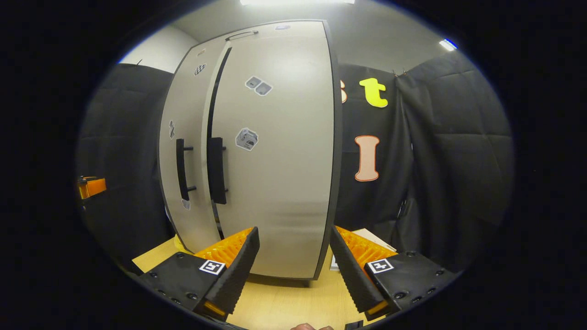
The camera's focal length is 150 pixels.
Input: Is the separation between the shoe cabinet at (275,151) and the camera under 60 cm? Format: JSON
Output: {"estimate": true}
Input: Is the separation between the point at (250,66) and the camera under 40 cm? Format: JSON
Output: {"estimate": true}
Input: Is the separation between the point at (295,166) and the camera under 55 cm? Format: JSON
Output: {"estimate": true}
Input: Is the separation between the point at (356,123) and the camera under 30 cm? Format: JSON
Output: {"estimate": false}
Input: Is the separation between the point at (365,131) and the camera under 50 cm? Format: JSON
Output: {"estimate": false}
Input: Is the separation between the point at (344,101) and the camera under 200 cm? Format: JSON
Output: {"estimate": true}
